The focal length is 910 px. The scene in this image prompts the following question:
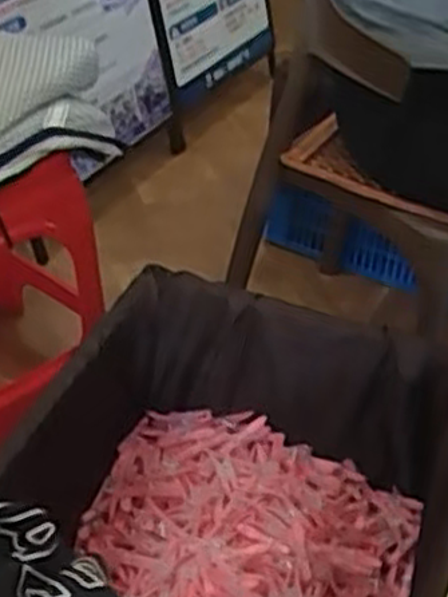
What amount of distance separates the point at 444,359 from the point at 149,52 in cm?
105.9

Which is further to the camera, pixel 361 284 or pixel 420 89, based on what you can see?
pixel 361 284

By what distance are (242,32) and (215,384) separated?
45.61 inches

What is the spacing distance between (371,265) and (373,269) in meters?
0.011

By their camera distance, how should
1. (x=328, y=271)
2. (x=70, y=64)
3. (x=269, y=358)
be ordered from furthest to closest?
1. (x=328, y=271)
2. (x=70, y=64)
3. (x=269, y=358)

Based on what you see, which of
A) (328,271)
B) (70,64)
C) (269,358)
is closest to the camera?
(269,358)

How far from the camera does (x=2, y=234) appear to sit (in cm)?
119.1

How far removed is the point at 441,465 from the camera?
1.144m

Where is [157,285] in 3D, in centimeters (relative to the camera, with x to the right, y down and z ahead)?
(-8.1, -1.5, 113.5)

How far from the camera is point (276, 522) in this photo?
1143 mm

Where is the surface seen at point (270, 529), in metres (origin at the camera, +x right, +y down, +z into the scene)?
(0.059, 0.292, 1.134)

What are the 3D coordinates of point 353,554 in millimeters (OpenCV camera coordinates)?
(165, 326, 1131)

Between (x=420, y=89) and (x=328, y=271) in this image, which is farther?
(x=328, y=271)

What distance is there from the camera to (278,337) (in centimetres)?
113.3

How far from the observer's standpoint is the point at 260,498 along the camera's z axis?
116.0cm

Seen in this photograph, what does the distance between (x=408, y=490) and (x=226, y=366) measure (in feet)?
0.977

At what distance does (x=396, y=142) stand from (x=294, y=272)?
19.75 inches

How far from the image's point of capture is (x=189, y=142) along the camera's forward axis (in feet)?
6.738

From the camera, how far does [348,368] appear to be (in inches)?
44.12

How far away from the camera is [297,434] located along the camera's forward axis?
1203 millimetres

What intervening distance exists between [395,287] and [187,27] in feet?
2.314

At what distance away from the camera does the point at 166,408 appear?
1235 millimetres
